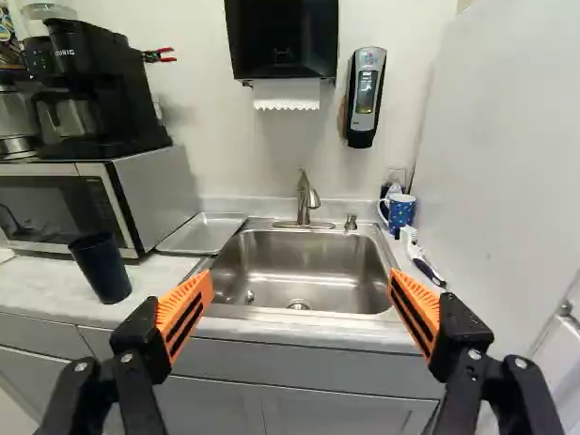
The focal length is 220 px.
Operator: How far does the camera sit from the spot at pixel [81, 44] in centimetres? Round it.
Robot: 54
Operator: Work out how far the spot at pixel [510, 23] is from the microwave at [59, 207]. I need it in centimetres. Round it. Don't guess: give 'can't see it' if it isn't shown.
Robot: 115
Operator: Depth estimate for the black coffee maker, please. I need it in centimetres. Round it. Don't guess: give 'can't see it' if it isn't shown.
Robot: 66
Operator: Find a shallow metal tray. Give the pixel, then the depth in centimetres. Don't guess: give 'can't see it' if it isn't shown.
Robot: [203, 234], 90 cm
Operator: Let me know the depth of the sink at [299, 267]. I need it in centimetres. Round it. Don't guess: give 'can't see it' if it isn't shown.
Robot: 93
